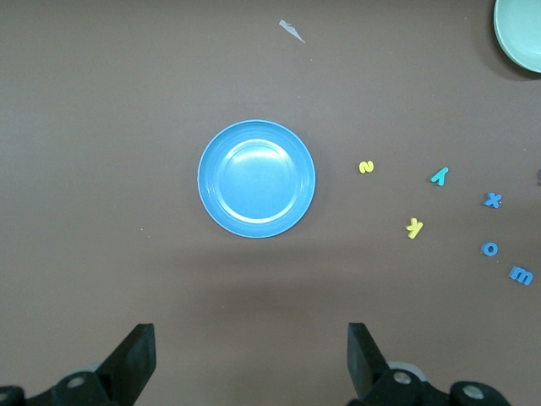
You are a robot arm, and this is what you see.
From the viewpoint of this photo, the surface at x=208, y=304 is 59 cm away.
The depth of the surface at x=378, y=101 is 56 cm.
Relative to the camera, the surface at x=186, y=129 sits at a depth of 56 cm.
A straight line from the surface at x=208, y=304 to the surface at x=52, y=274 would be 28 cm long.
